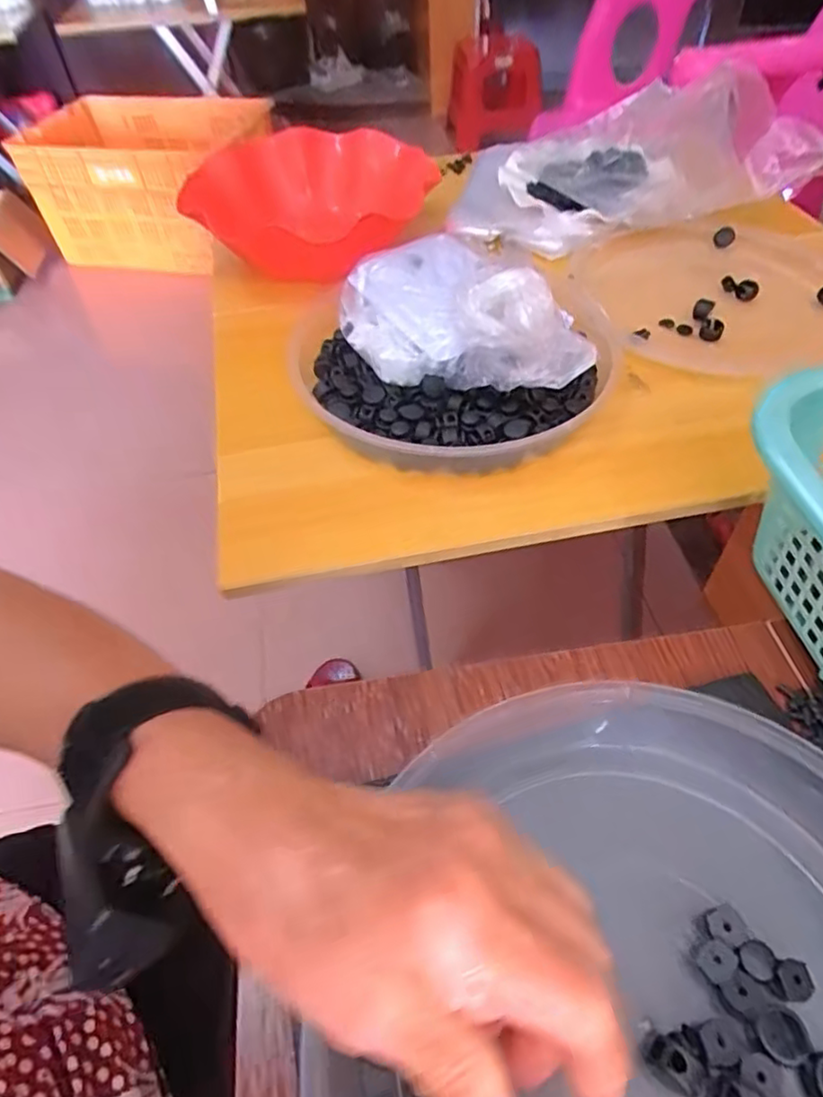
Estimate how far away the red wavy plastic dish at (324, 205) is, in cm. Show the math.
Opposite edges: (184, 182), (439, 181)
Actual span ~ 25.4 cm
Apparent span = sqrt((439 - 184)**2 + (182 - 181)**2) = 255 px
Focal length ~ 630 px
Distance = focal length * actual span / apparent span = 630 * 25.4 / 255 = 62.8 cm
